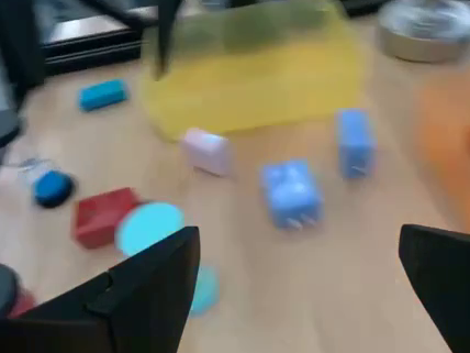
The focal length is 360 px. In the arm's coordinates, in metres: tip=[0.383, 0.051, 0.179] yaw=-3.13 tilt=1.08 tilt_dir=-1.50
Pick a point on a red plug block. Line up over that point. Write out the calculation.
Red plug block: at (102, 209)
Where the gripper would land: below the picture
Gap right in the picture ≈ -0.192 m
Gap up in the picture ≈ 0.146 m
Picture right, in the arm's axes = (cos(yaw), sin(yaw)) = (cos(-3.13), sin(-3.13)) = (-1.000, -0.012)
Picture up, in the arm's axes = (-sin(yaw), cos(yaw)) = (0.012, -1.000)
Move = gap right · picture right + gap up · picture up = -0.192 · (-1.000, -0.012) + 0.146 · (0.012, -1.000) = (0.194, -0.144) m
New position = tip + move = (0.383, 0.051) + (0.194, -0.144) = (0.577, -0.093) m
Distance to move = √(0.194² + (-0.144)²) = 0.242 m
Lined up to begin with (within 0.02 m)? 0.242 ≥ 0.02, so no
